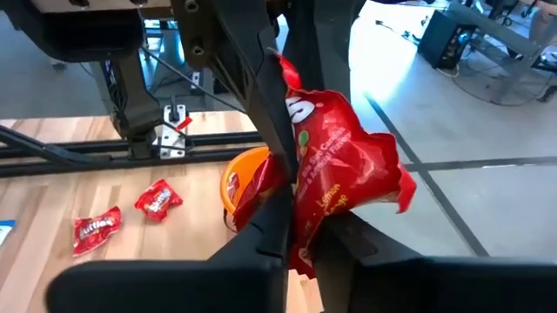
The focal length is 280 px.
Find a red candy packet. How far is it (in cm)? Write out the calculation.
Pixel: (93, 229)
Opposite edges: (92, 218), (100, 245)
Size in the image = √((100 − 92)² + (245 − 218)²) = 28 px
Real size ≈ 4.8 cm
Distance = focal length × real size ÷ size in the image = 280 × 4.8 ÷ 28 = 48.0 cm
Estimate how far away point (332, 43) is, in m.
0.103
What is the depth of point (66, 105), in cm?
201.1
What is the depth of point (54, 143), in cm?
62.7
